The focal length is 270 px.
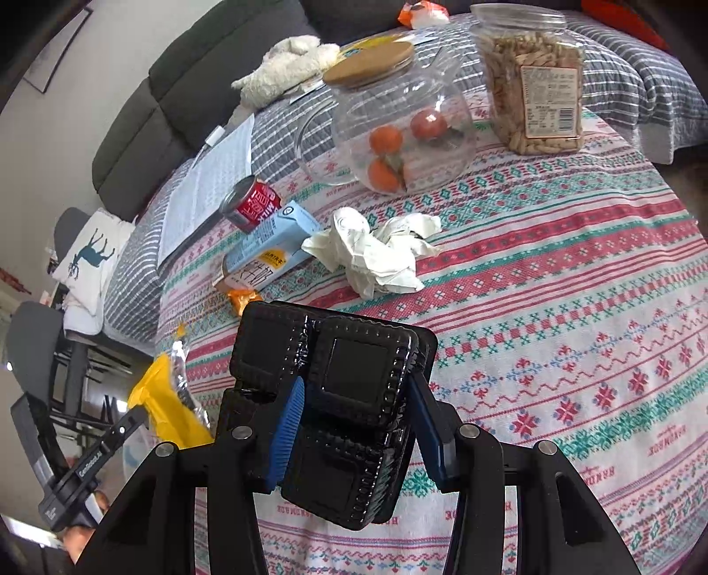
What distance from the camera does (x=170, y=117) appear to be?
23.05 inches

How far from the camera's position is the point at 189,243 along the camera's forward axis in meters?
0.41

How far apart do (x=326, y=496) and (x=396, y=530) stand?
2.97 inches

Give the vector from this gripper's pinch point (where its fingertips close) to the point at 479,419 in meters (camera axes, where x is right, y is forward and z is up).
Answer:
(0.072, 0.013, -0.028)

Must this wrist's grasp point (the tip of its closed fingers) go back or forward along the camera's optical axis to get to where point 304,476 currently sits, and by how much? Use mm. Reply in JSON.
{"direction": "back", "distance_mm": 20}

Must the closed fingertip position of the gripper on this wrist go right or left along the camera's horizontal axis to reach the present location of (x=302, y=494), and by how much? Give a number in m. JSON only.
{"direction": "left", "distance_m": 0.027}

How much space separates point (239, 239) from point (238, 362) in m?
0.27

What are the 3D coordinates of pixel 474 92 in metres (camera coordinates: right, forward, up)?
(0.153, 0.243, 0.282)

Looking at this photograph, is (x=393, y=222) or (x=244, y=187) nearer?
(x=393, y=222)

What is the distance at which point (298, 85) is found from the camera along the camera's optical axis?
1.270ft

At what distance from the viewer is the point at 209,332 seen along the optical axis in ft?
1.02

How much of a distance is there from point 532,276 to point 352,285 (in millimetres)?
133

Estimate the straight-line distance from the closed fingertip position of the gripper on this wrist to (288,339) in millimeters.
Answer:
41

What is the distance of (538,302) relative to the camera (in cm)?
14.9

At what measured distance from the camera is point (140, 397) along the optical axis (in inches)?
7.99

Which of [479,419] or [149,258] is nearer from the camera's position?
[479,419]

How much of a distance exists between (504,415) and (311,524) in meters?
0.16

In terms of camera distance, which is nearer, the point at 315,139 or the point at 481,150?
the point at 481,150

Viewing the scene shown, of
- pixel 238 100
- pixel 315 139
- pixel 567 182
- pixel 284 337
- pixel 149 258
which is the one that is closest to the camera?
pixel 284 337

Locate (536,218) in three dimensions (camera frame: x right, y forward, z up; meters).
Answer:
(0.138, 0.168, 0.071)

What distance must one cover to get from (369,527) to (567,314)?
19.0 centimetres

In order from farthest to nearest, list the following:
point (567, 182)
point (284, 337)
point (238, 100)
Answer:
1. point (238, 100)
2. point (567, 182)
3. point (284, 337)

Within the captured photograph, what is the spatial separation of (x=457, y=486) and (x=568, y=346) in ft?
0.41

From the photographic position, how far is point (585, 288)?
0.14m

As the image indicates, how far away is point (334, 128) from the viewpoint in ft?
0.67

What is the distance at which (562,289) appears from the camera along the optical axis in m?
0.14

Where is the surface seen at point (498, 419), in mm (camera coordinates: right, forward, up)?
(84, 137, -64)
